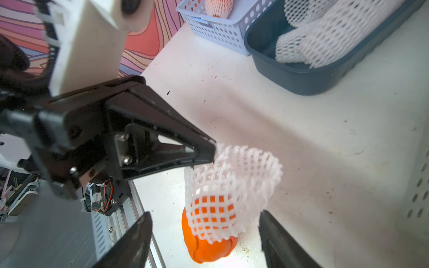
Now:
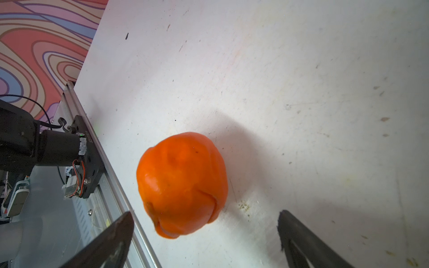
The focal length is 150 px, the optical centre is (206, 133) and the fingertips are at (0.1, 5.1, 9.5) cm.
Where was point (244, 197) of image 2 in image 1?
[246, 243]
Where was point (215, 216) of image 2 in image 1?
[229, 253]
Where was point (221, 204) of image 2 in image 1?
[234, 244]
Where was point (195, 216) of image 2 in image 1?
[221, 250]
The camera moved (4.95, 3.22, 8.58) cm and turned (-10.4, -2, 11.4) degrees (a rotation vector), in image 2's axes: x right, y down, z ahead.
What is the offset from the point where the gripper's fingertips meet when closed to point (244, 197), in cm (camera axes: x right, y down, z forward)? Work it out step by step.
In image 1: (246, 243)
Lens distortion: small, but non-square pixels can throw off triangulation
Depth ≈ 13.3 cm
Right of the camera ≈ 3.3 cm
Down from the camera ≈ 5.3 cm
From the fingertips = (right, down, depth) - fingertips = (3.3, 5.3, 13.3) - (0.1, 5.1, 9.5) = (3.2, 0.2, 3.8) cm
Would closing now pinch that exact spot? no
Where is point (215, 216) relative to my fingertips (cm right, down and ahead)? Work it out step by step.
In image 1: (229, 253)
Lens distortion: small
Without the rotation = (229, 253) rotated by (10.4, 2, -11.4) degrees = (250, 208)
Shift in x = 250 - 215 = 35 px
Pixels from centre = 250 - 206 = 44 px
Depth = (focal length · move right - pixels from centre · move ahead) / shift = (150 · 4.95 - 44 · 8.58) / 35 = (742.5 - 377.52) / 35 = 364.98 / 35 = 10.4 cm
Right of the camera ≈ 0.6 cm
Down from the camera ≈ 5.4 cm
From the fingertips = (right, down, depth) - fingertips = (0.6, 5.4, 10.4) - (0.1, 5.1, 9.5) = (0.5, 0.3, 0.9) cm
Would closing now pinch that exact spot? maybe
